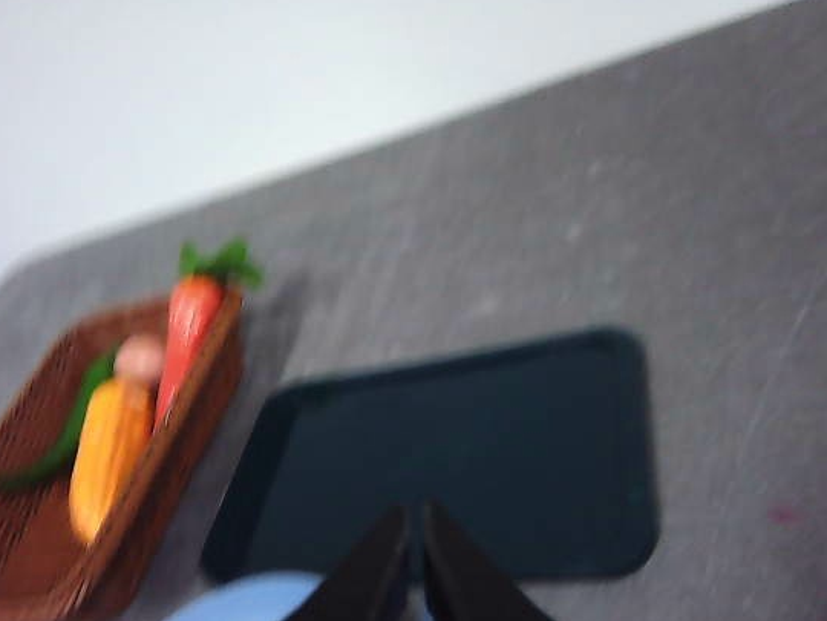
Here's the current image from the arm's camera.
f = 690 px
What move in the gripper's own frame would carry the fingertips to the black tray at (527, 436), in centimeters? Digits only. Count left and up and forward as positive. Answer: [-6, -11, 24]
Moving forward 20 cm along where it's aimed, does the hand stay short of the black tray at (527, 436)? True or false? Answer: True
